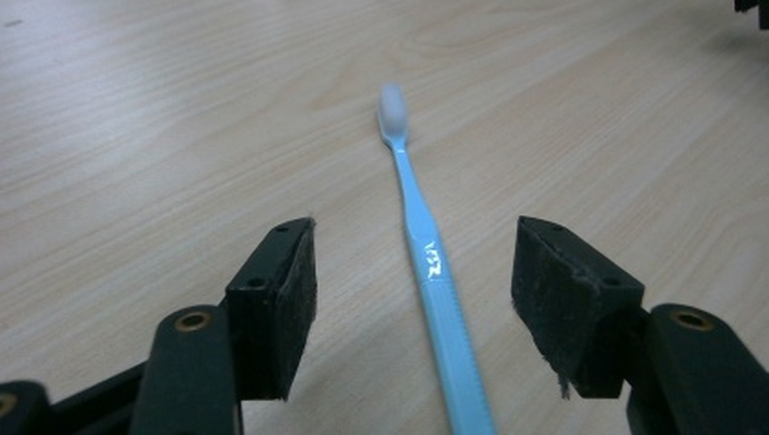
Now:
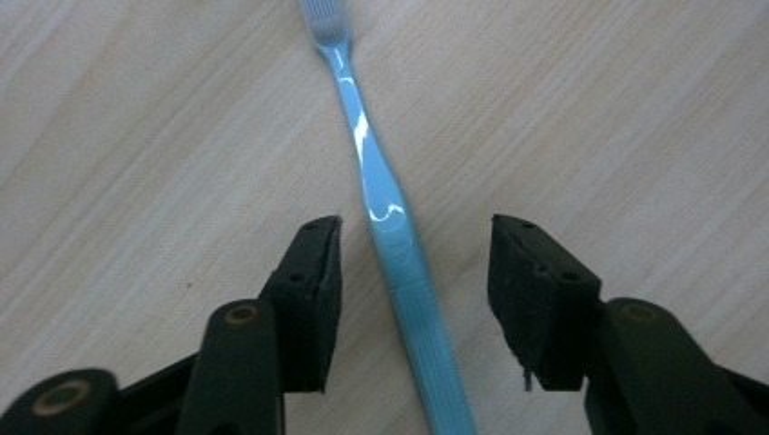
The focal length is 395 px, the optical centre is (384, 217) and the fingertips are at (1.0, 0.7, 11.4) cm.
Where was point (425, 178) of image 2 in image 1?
[451, 222]
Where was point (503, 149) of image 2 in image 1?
[516, 208]
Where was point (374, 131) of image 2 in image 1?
[418, 186]
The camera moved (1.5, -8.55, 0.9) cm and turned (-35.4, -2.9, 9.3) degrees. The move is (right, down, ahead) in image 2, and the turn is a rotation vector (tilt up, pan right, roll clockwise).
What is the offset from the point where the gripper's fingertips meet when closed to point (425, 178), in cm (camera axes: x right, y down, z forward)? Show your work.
Same point in image 1: (451, 222)
Lens distortion: small
With the camera's turn undone = (451, 222) rotated by (35.4, 2.9, -9.3) degrees = (466, -74)
Shift in y = -74 − 178 = -252 px
Pixels from centre = -74 − 217 = -291 px
Depth = (focal length × move down − pixels from centre × move ahead) ÷ shift = (395 × (-8.55) − (-291) × 0.9) ÷ (-252) = (-3377.25 − (-261.9)) ÷ (-252) = -3115.35 ÷ (-252) = 12.4 cm
Right of the camera = (x − centre x) × depth ÷ focal length = (425 − 384) × 12.4 ÷ 395 = 1.3 cm
Down from the camera = (y − centre y) × depth ÷ focal length = (178 − 217) × 12.4 ÷ 395 = -1.2 cm
Offset = (right, down, depth) − fingertips = (1.3, -1.2, 12.4) − (1.0, 0.7, 11.4) = (0.3, -1.9, 1.0) cm
Would closing now pinch that exact spot? no
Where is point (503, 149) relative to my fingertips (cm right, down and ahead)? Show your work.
Same point in image 1: (516, 208)
Lens distortion: small
With the camera's turn undone = (516, 208) rotated by (35.4, 2.9, -9.3) degrees = (551, -114)
Shift in y = -114 − 149 = -263 px
Pixels from centre = -114 − 217 = -331 px
Depth = (focal length × move down − pixels from centre × move ahead) ÷ shift = (395 × (-8.55) − (-331) × 0.9) ÷ (-263) = (-3377.25 − (-297.9)) ÷ (-263) = -3079.35 ÷ (-263) = 11.7 cm
Right of the camera = (x − centre x) × depth ÷ focal length = (503 − 384) × 11.7 ÷ 395 = 3.5 cm
Down from the camera = (y − centre y) × depth ÷ focal length = (149 − 217) × 11.7 ÷ 395 = -2.0 cm
Offset = (right, down, depth) − fingertips = (3.5, -2.0, 11.7) − (1.0, 0.7, 11.4) = (2.5, -2.7, 0.3) cm
Would closing now pinch that exact spot? no
